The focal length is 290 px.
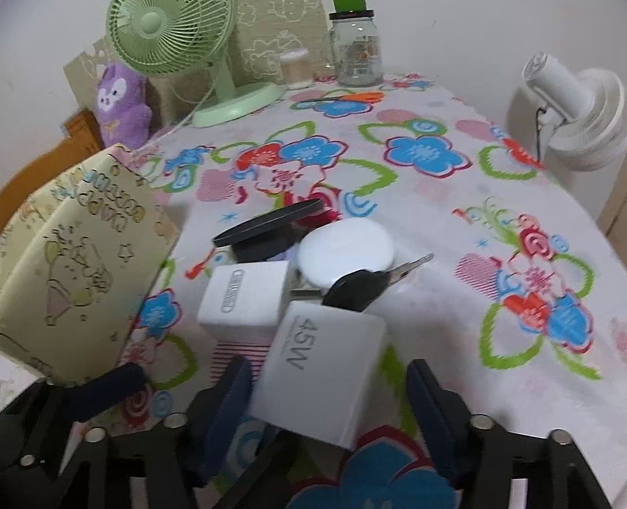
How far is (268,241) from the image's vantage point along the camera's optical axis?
0.557 feet

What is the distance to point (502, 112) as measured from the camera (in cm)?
57.1

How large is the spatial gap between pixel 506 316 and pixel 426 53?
2.008ft

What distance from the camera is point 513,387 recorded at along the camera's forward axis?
10.2 centimetres

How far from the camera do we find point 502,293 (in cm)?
13.7

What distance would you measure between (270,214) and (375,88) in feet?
1.142

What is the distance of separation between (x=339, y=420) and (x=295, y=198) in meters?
0.168

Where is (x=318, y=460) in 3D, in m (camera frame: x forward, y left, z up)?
(0.102, -0.001, -0.088)

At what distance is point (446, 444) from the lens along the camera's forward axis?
6.3 centimetres

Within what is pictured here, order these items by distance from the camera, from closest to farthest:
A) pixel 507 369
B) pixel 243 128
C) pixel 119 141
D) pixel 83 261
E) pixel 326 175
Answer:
pixel 507 369, pixel 83 261, pixel 326 175, pixel 243 128, pixel 119 141

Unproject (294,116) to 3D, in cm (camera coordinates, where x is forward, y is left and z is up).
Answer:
(36.5, 2.7, 18.8)

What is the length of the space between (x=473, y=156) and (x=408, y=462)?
10.05 inches

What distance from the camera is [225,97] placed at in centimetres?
44.7

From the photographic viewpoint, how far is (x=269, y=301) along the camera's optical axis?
0.444 ft

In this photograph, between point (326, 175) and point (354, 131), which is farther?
point (354, 131)

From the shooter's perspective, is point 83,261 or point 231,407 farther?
point 83,261

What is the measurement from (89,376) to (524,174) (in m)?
0.369

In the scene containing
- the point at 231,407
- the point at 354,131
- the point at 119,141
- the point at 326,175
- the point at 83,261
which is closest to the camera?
the point at 231,407

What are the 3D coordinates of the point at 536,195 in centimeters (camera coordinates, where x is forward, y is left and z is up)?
(18.7, -18.2, 5.6)

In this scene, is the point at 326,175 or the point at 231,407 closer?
the point at 231,407

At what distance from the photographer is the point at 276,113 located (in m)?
0.392

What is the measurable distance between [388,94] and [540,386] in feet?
1.364

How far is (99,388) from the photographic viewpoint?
0.113m
